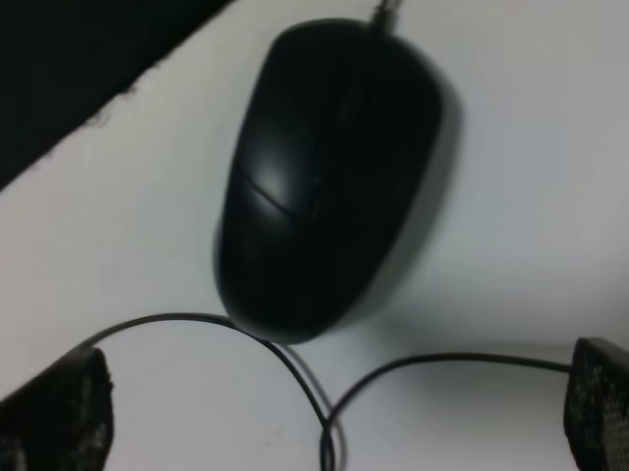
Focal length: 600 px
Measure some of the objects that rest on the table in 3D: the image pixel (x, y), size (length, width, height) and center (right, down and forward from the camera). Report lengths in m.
black computer mouse: [340, 128], [0.103, 0.056, 0.040], [0.002, -0.015, 0.195] m

